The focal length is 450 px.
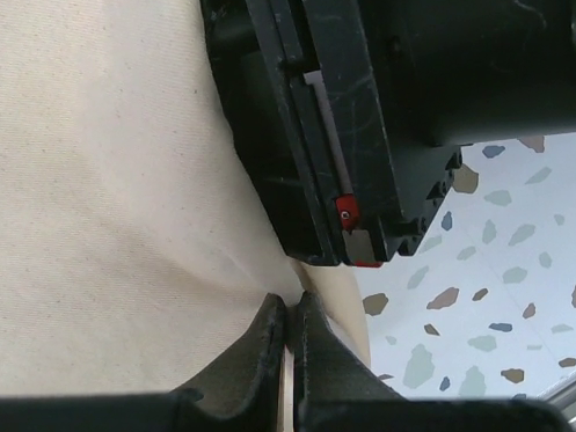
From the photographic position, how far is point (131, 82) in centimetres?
12.7

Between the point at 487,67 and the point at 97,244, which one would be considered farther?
the point at 97,244

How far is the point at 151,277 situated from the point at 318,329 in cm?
6.8

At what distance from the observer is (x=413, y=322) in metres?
0.264

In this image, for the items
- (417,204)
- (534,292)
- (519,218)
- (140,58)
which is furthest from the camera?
(534,292)

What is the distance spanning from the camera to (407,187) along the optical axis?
9.4cm

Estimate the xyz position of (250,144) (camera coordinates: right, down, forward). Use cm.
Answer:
(-1.0, -2.0, 12.8)

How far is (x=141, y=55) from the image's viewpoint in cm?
12.3

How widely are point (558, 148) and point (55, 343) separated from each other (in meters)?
0.245

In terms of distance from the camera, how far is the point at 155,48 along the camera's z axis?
0.121 metres

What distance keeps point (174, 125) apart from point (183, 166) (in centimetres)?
1.2

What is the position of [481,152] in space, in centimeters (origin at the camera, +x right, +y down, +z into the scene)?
(10.0, -3.3, 22.7)

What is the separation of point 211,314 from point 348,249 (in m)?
0.075

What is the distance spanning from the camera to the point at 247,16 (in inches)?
4.20

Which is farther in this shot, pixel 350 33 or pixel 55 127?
pixel 55 127

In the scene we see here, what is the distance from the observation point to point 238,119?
0.125 metres

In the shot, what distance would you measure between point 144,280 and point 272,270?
43mm

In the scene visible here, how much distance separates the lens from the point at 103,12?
12.2 cm

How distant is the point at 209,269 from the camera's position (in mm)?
149

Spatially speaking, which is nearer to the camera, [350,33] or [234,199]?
[350,33]

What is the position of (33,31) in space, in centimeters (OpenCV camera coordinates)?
(-6.7, -4.8, 12.4)

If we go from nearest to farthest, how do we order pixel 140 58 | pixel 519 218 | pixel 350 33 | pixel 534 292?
pixel 350 33 < pixel 140 58 < pixel 519 218 < pixel 534 292

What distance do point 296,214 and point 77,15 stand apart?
0.078 metres
